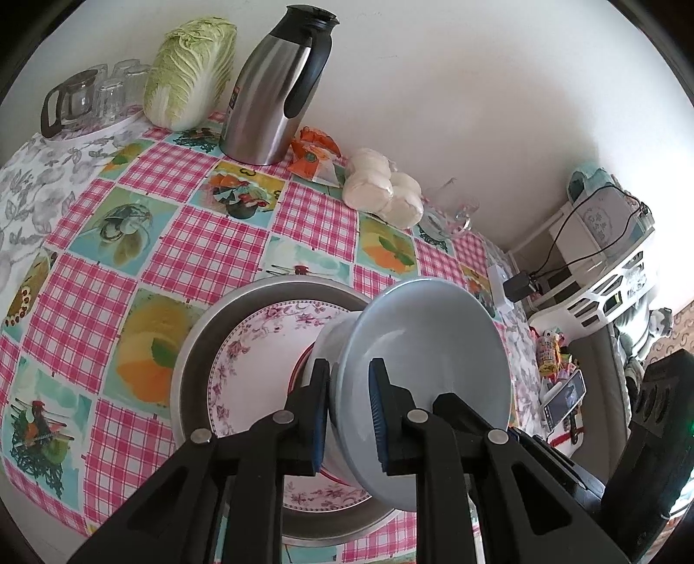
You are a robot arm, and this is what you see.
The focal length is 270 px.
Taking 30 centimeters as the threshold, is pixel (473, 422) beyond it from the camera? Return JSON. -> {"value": false}
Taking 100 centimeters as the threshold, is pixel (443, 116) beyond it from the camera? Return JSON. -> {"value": false}
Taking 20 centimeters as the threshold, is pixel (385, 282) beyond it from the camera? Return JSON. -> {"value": true}
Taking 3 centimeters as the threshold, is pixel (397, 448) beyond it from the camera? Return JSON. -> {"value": true}
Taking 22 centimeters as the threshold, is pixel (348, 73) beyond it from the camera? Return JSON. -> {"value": true}
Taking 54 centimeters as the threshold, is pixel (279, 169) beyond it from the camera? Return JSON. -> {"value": false}
